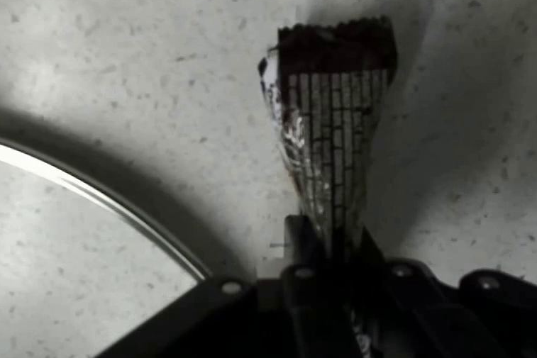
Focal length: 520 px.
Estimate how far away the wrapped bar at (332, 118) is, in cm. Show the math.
Physical size ≈ 6.1 cm
Edge pixels: (324, 26), (346, 253)
Size in the image = √((346 - 324)² + (253 - 26)²) = 228 px
Depth = focal length · physical size / size in the image = 520 · 6.1 / 228 = 13.9 cm
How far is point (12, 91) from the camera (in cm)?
16.5
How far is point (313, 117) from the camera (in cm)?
13.4
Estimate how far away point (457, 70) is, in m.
0.157
